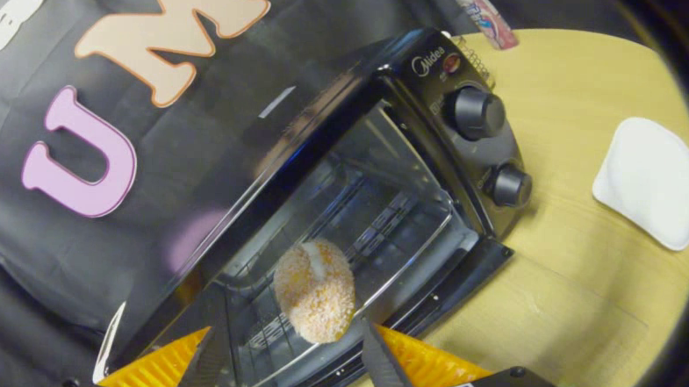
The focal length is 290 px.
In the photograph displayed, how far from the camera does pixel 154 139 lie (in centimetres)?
50.0

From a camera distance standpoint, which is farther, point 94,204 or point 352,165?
point 94,204

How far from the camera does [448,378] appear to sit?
81 millimetres

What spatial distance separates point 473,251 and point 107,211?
70.5cm

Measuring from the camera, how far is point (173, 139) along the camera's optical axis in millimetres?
517

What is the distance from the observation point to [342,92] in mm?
124

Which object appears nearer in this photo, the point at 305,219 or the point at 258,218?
the point at 258,218

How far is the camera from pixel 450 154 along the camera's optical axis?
0.515 ft

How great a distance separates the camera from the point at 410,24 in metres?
0.647

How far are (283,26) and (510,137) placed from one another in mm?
567

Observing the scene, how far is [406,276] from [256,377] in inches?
6.40

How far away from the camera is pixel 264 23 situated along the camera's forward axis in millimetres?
506

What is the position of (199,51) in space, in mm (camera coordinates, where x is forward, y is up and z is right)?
(471, 349, -277)

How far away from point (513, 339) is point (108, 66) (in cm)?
77.8

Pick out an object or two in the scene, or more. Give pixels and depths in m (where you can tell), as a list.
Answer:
- black toaster oven (426, 81): 0.132 m
- white dish (649, 181)
- small bottle (483, 14)
- wooden table (566, 304)

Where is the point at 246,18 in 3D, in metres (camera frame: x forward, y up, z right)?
(0.484, 0.439, -0.183)

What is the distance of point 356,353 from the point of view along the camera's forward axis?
18.9 cm

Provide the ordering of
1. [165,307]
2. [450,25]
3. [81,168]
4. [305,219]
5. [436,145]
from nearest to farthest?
[165,307] < [436,145] < [305,219] < [81,168] < [450,25]
